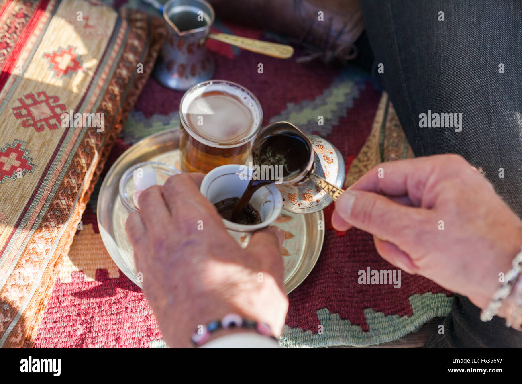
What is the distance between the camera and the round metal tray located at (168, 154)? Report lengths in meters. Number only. 0.617
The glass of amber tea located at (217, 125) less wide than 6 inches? Yes.
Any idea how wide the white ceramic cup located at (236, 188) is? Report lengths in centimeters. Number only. 6.6
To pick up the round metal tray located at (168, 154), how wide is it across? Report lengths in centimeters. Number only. 22.1
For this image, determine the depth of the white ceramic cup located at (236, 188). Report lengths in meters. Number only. 0.490
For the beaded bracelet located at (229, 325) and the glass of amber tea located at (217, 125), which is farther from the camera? glass of amber tea
